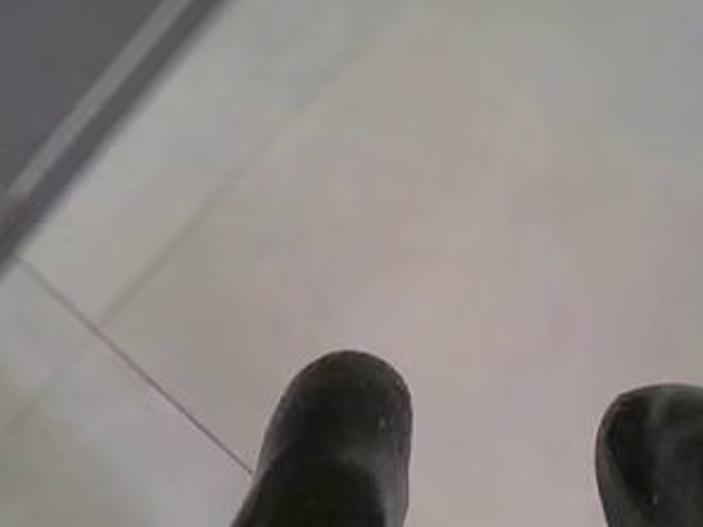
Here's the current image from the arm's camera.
Q: As seen in the photo, which lies farther from the camera: the spot at (86, 371) or the spot at (609, 490)?
A: The spot at (86, 371).
Q: Has the spot at (238, 143) got more than 10 inches of space between it and the camera? Return a boolean.
A: True
Q: From where this photo was taken, how far away is the spot at (98, 281) (inches)?
A: 27.3 inches.
Q: does the spot at (509, 131) sit further than 13 inches away from the lens
Return a boolean.
A: True
Q: Quick one: depth of the spot at (347, 70) (inches)?
A: 28.1 inches.
Q: If you measured straight from the spot at (98, 281) to the spot at (609, 490) with a ruler, what would you get (inches)?
A: 24.9 inches.
Q: Estimate how far from the lens the spot at (549, 300) is. Measure in inches.
A: 26.4 inches.
